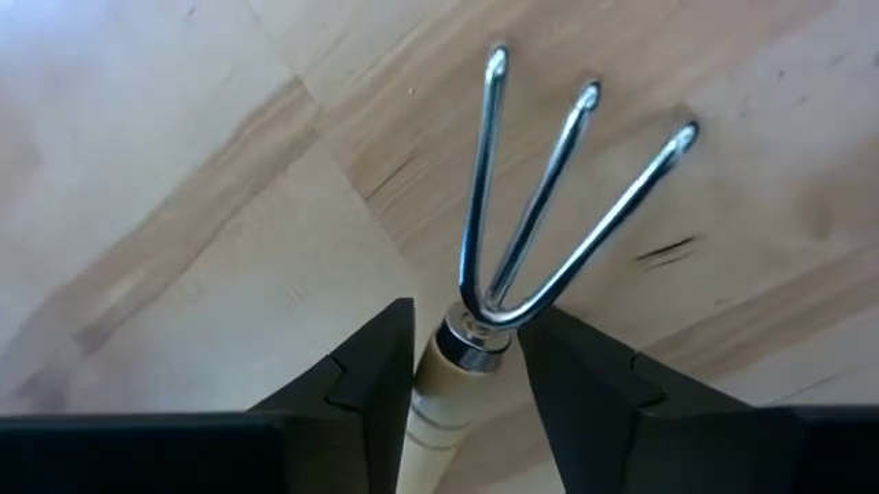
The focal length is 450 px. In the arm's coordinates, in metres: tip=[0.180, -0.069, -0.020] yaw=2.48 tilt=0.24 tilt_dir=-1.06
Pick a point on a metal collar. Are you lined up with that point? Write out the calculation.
Metal collar: pixel (474, 346)
Where the gripper would land: (480, 318)
Error right in the image ≈ 0.002 m
Error up in the image ≈ 0.003 m
Image right, in the arm's axes = (cos(yaw), sin(yaw)) = (cos(2.48), sin(2.48)) = (-0.789, 0.614)
Image up, in the arm's axes = (-sin(yaw), cos(yaw)) = (-0.614, -0.789)
Move = error right × image right + error up × image up = 0.002 × (-0.789, 0.614) + 0.003 × (-0.614, -0.789) = (-0.003, -0.001) m
Goal = tip + move = (0.180, -0.069) + (-0.003, -0.001) = (0.177, -0.070) m
Length of the move = √((-0.003)² + (-0.001)²) = 0.003 m
Lined up (within 0.02 m)? 0.003 < 0.02, so yes
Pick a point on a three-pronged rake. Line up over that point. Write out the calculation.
Three-pronged rake: pixel (537, 206)
Where the gripper would land: (480, 318)
Error right in the image ≈ 0.012 m
Error up in the image ≈ 0.030 m
Image right, in the arm's axes = (cos(yaw), sin(yaw)) = (cos(2.48), sin(2.48)) = (-0.789, 0.614)
Image up, in the arm's axes = (-sin(yaw), cos(yaw)) = (-0.614, -0.789)
Move = error right × image right + error up × image up = 0.012 × (-0.789, 0.614) + 0.030 × (-0.614, -0.789) = (-0.028, -0.016) m
Goal = tip + move = (0.180, -0.069) + (-0.028, -0.016) = (0.152, -0.085) m
Length of the move = √((-0.028)² + (-0.016)²) = 0.032 m
Lined up to begin with (within 0.02 m)? 0.032 ≥ 0.02, so no
